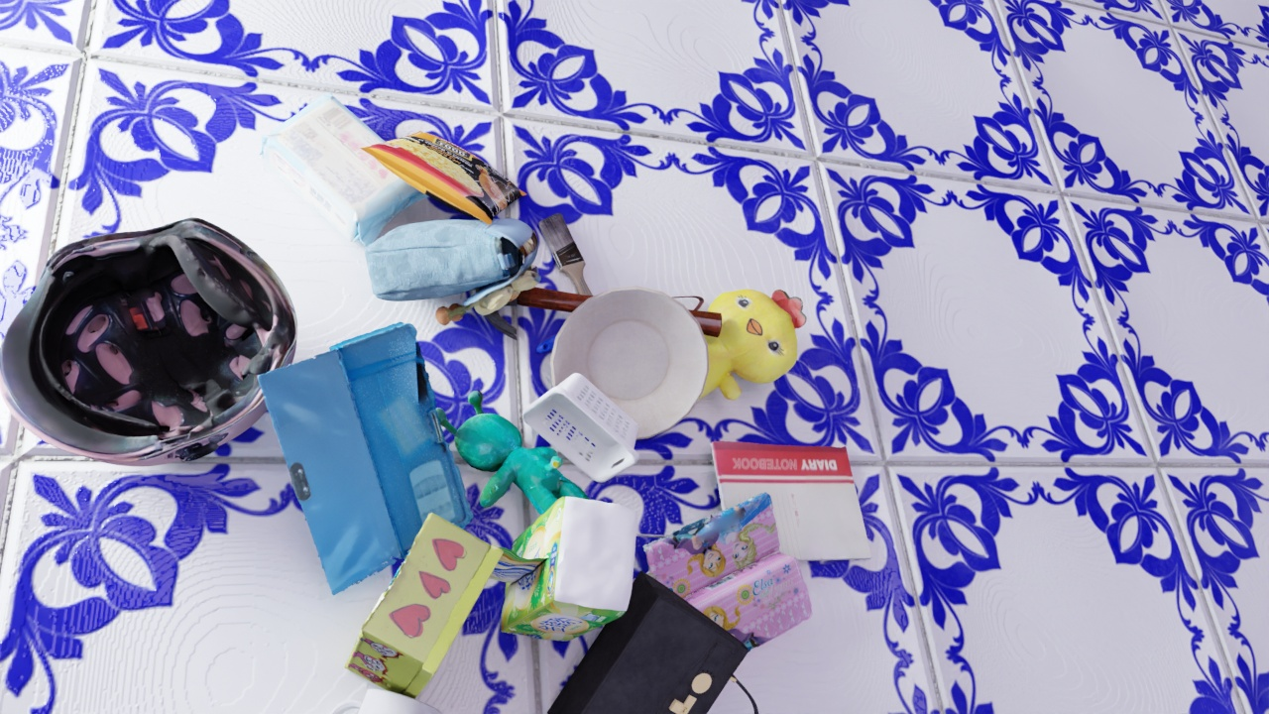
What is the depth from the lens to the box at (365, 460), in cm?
91.2
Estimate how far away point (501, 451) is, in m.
0.97
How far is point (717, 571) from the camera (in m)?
1.00
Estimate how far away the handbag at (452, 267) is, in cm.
104.7
